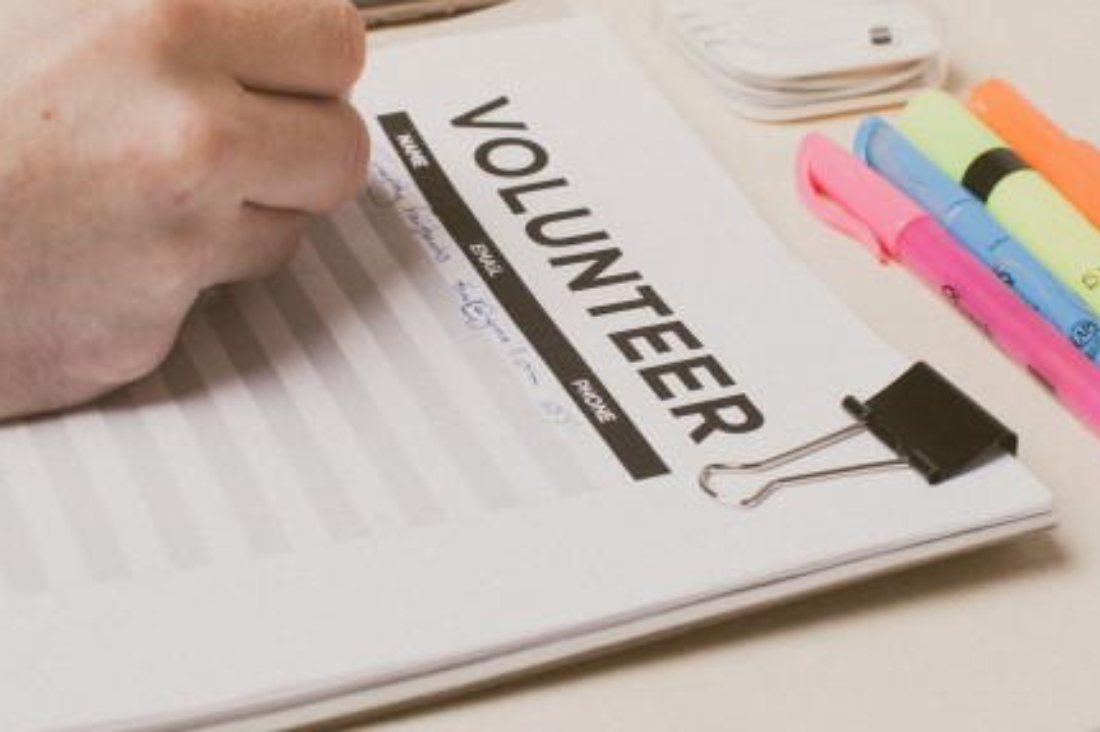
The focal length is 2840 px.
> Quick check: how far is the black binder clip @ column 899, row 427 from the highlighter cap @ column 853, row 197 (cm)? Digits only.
9.2
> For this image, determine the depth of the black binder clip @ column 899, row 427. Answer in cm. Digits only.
56.9
